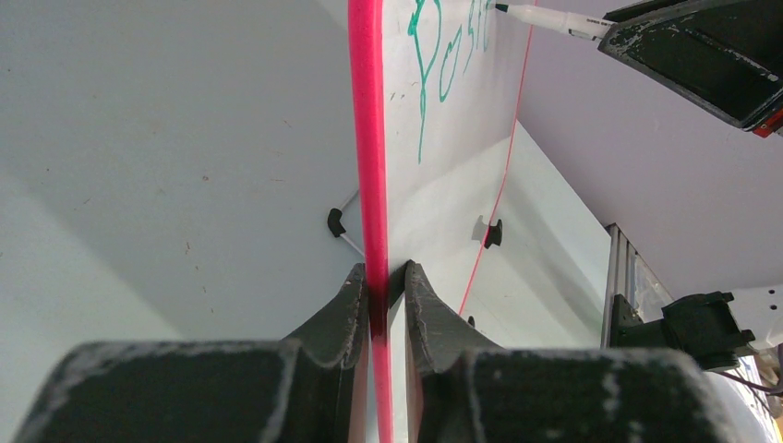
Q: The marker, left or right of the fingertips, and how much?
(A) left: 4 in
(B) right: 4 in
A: (B) right: 4 in
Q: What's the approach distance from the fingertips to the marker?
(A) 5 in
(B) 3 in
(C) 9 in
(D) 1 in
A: (A) 5 in
